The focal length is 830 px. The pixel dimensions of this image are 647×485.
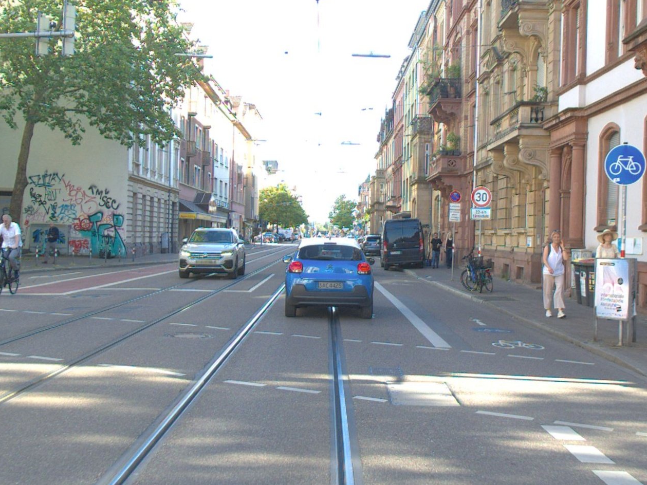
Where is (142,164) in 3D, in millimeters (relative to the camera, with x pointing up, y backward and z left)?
(4295, -48353, 10501)

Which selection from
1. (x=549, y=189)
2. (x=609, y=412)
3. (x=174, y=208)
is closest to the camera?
(x=609, y=412)

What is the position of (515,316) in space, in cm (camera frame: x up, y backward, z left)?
(-146, -1717, -400)

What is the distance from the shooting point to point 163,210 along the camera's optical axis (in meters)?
55.9

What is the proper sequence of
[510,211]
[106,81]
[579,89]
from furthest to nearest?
1. [106,81]
2. [510,211]
3. [579,89]

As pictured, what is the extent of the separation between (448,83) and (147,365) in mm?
35139

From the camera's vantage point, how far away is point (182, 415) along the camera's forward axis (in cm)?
716

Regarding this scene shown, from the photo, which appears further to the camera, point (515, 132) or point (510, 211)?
point (510, 211)

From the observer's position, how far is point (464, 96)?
41.4 m

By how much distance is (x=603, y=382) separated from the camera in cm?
936

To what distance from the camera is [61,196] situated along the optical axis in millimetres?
45615

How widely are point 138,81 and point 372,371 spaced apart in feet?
109

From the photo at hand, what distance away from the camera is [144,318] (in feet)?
49.1

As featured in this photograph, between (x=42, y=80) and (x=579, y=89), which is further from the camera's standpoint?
(x=42, y=80)

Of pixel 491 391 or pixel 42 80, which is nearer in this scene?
pixel 491 391

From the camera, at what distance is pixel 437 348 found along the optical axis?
11.8 m

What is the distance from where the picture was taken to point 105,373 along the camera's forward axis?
8.97 m

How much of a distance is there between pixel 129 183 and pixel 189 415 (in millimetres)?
39979

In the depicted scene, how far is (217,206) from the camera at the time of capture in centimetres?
7244

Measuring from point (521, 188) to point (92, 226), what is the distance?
84.4 feet

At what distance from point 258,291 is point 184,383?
45.8ft

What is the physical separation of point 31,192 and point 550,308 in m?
35.5

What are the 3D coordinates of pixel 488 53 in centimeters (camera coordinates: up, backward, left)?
(788, -3607, -723)
